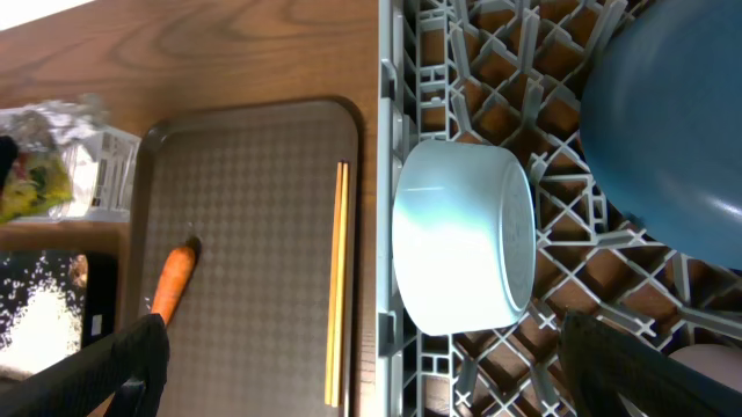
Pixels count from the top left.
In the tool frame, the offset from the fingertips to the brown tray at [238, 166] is 15.3 centimeters left, 6.8 centimeters down and 34.4 centimeters forward.
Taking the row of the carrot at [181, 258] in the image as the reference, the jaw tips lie below it.
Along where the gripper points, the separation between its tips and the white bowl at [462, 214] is 8.9 centimeters.
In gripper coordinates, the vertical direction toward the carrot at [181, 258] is down.
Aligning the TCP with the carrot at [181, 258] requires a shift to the left.
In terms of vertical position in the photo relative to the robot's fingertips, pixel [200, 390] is further down.
